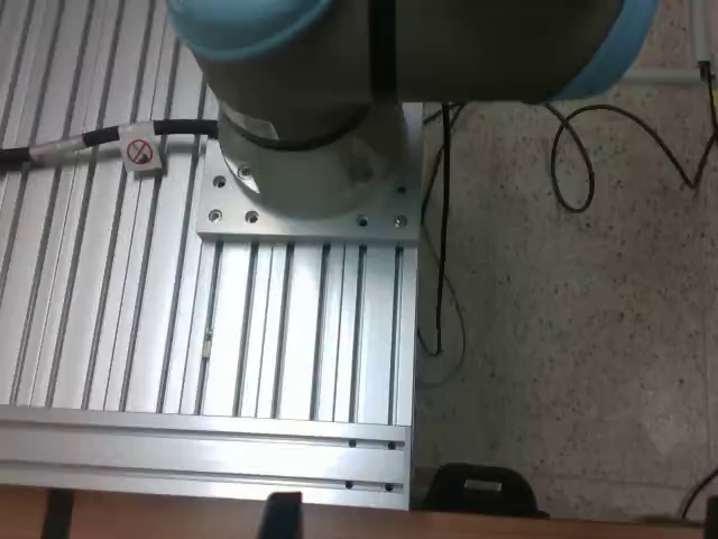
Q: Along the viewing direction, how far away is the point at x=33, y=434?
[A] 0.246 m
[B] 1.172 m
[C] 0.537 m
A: C
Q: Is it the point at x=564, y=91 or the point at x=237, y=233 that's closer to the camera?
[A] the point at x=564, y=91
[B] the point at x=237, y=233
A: A
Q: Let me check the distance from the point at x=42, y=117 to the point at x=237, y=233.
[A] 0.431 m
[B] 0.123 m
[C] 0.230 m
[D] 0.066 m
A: C
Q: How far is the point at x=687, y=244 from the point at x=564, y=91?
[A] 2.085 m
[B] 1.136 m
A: B
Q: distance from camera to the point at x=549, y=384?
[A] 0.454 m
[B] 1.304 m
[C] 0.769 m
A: B
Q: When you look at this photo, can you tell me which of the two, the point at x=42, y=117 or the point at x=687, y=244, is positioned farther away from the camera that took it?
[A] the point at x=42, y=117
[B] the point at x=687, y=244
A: B
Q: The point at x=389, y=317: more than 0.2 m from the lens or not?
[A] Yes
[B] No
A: A
